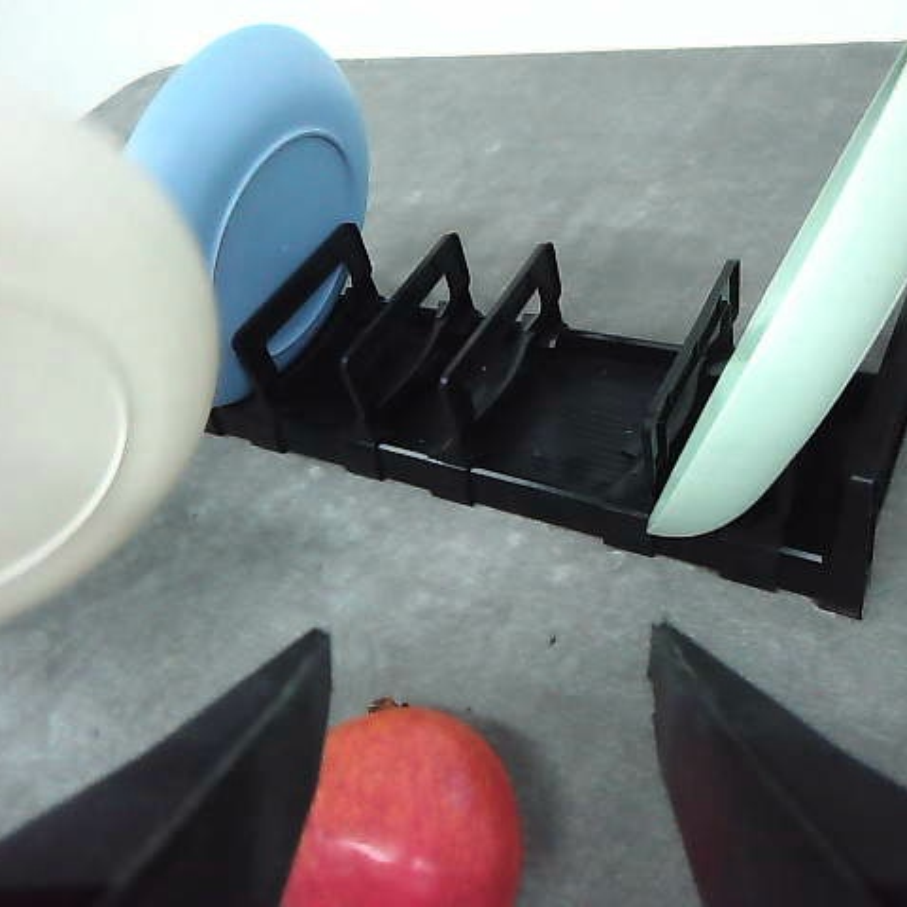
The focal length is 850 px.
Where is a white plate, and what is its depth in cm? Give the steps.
Pixel: (44, 335)
Edges: (43, 112), (43, 598)
Size in pixels = 598 - 112 = 486 px
True size ~ 15.6 cm
Distance = focal length * true size / size in pixels = 850 * 15.6 / 486 = 27.3 cm
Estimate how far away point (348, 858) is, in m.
0.241
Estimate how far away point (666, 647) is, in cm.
11.7
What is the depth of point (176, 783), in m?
0.082
